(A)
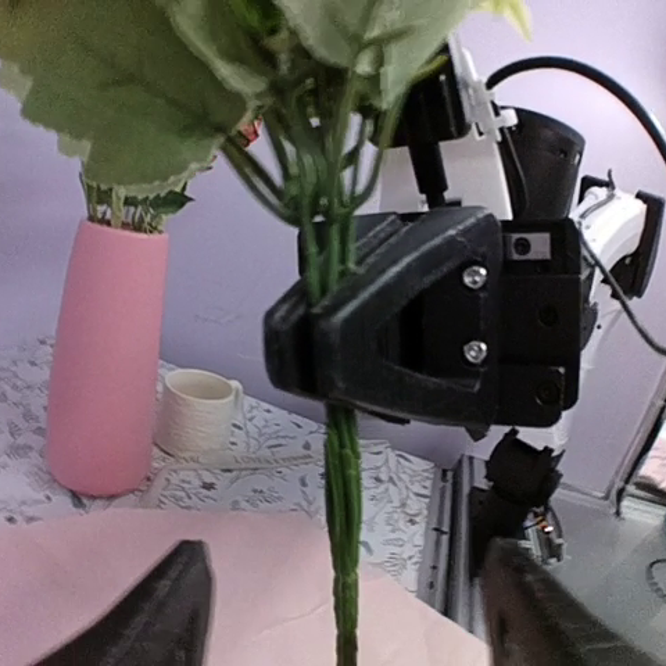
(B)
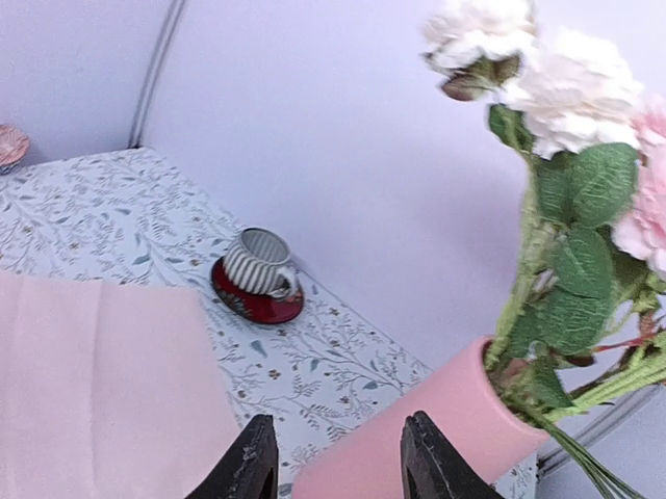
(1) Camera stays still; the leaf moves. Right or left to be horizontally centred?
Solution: Left
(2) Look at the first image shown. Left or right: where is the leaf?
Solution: Left
